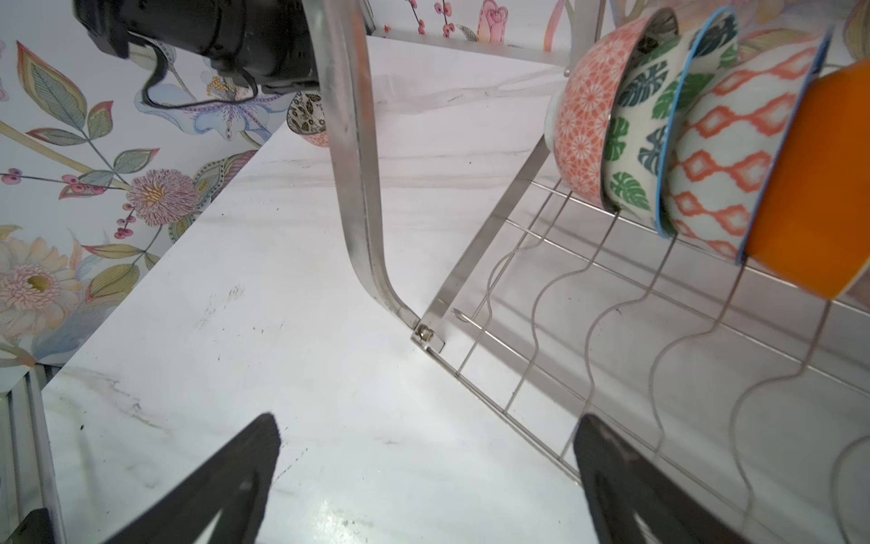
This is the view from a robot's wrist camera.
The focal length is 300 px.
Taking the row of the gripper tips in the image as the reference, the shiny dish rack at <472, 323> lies above it.
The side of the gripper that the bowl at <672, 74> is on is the right.
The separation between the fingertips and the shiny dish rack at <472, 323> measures 0.181 m.
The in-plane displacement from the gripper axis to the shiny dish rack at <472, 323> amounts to 0.046 m to the right and 0.083 m down.
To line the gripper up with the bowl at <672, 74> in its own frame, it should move 0.128 m to the right and 0.096 m up.
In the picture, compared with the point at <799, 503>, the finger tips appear higher.
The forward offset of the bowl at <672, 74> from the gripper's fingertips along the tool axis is 0.113 m.
